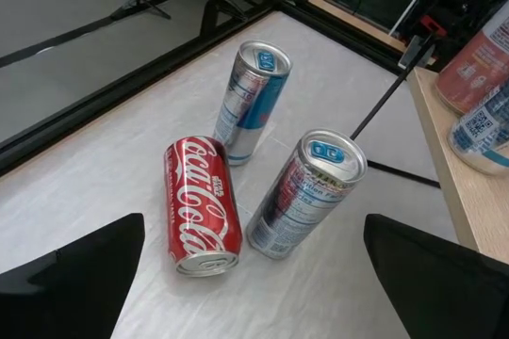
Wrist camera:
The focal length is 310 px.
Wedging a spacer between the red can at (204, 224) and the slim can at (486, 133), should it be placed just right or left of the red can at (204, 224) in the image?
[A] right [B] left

A

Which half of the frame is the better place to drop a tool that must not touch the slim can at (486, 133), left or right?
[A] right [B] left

B

